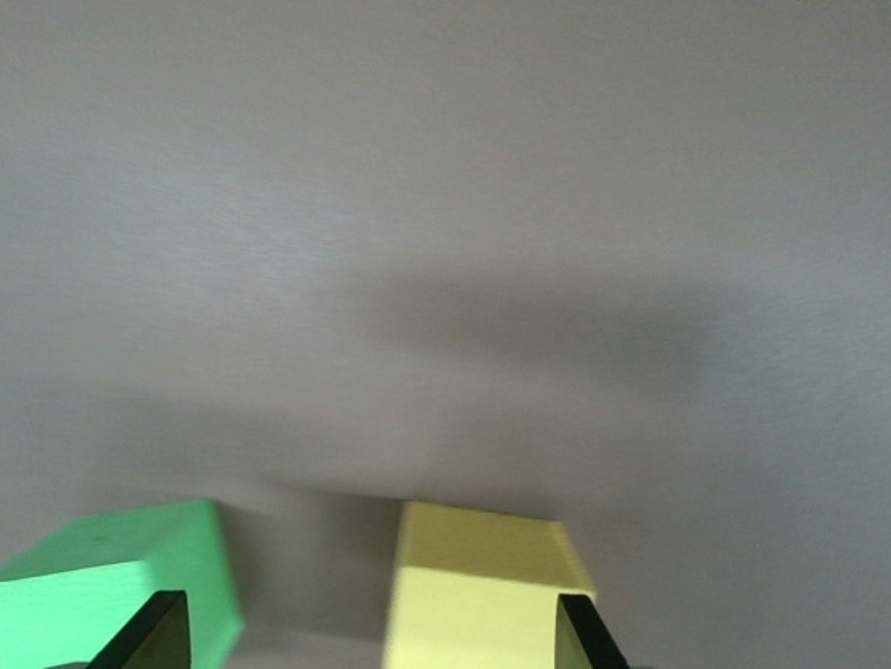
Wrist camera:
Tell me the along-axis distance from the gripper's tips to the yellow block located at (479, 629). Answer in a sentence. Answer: In the gripper's forward direction, the gap from the tips to the yellow block located at (479, 629) measures 32 mm.
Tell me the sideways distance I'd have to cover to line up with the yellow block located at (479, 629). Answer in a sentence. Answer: Measured left/right from the fingertips, the yellow block located at (479, 629) sits 32 mm right.
